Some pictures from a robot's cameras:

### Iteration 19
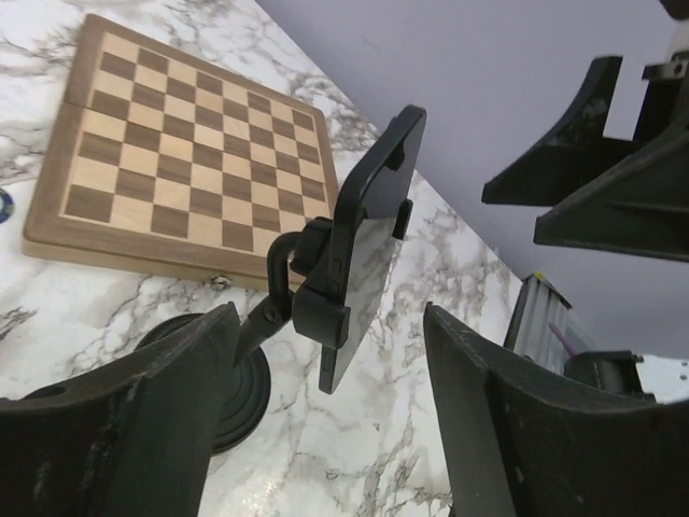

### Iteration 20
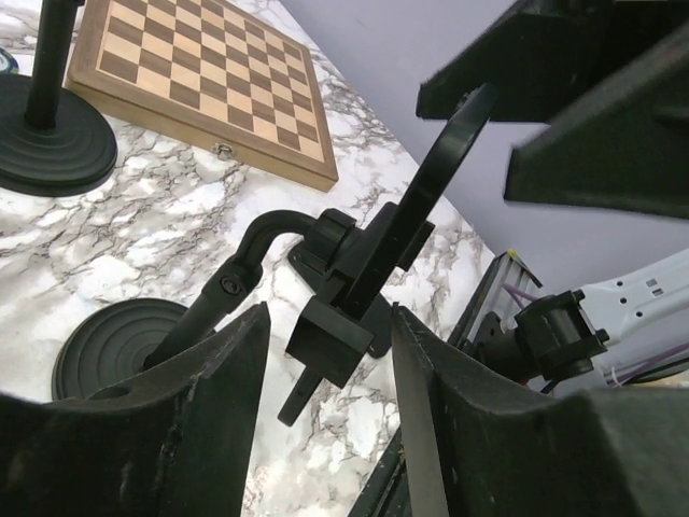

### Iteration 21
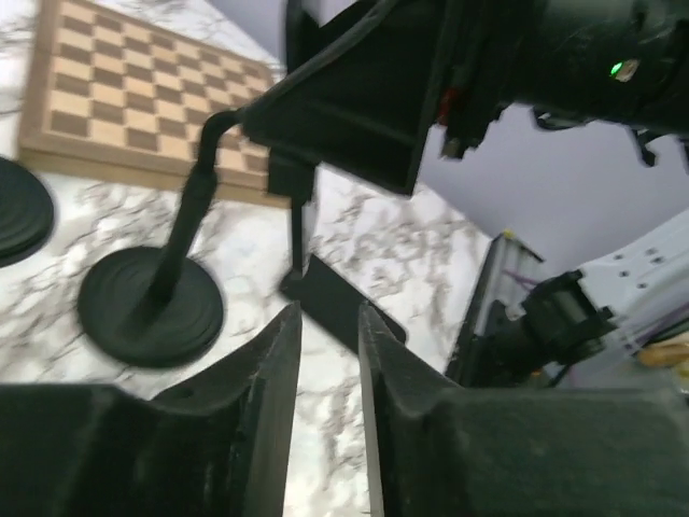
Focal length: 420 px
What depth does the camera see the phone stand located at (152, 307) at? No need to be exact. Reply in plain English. It's about 13 in away.
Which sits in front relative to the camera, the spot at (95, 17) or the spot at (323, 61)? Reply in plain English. Should be the spot at (323, 61).
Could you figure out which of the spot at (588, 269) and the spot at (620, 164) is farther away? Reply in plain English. My answer is the spot at (620, 164).
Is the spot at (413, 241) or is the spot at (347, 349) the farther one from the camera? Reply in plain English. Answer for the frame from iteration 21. Farther: the spot at (413, 241)
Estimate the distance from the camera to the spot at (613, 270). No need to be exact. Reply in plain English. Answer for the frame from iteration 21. Roughly 16 in.
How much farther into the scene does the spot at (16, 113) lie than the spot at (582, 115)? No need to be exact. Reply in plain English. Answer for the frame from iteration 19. The spot at (16, 113) sits 3 in further back.
